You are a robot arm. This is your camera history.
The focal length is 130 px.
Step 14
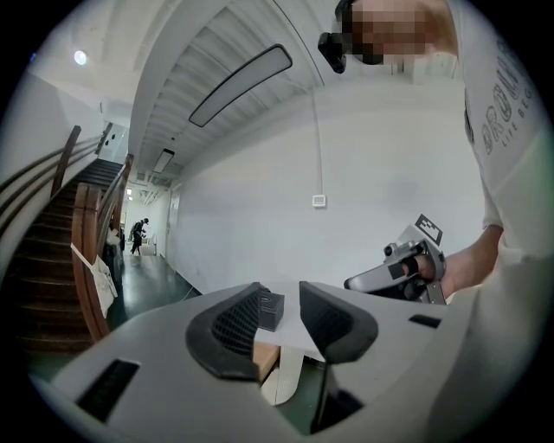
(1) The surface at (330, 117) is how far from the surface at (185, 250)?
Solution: 284 centimeters.
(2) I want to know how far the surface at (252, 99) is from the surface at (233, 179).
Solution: 99 centimeters.
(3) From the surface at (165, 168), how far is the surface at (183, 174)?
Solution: 54 centimeters.
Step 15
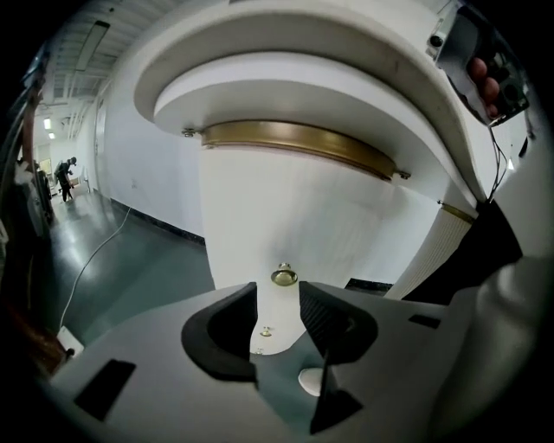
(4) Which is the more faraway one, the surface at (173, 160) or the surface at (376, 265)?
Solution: The surface at (173, 160).
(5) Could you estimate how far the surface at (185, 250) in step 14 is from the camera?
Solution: 208 centimeters.
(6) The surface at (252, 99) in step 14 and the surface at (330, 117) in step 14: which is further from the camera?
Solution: The surface at (252, 99) in step 14.
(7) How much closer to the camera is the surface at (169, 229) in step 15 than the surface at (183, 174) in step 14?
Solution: 166 centimeters.
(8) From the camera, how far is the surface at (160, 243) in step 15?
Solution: 85 centimeters.
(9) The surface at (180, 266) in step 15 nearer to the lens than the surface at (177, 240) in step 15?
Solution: Yes.
